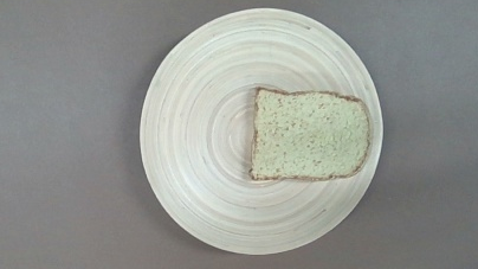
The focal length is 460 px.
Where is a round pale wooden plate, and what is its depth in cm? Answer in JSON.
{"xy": [196, 146], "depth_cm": 59.3}
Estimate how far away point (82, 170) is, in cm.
61.7
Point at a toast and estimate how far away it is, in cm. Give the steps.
Position in the image: (310, 135)
Edge pixels: (253, 134), (370, 140)
Apparent size = sqrt((370 - 253)^2 + (140 - 134)^2) = 117 px
Actual size: about 14.2 cm
Distance from the camera = focal length * actual size / apparent size = 460 * 14.2 / 117 = 55.8 cm
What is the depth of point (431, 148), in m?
0.612
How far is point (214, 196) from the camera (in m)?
0.602
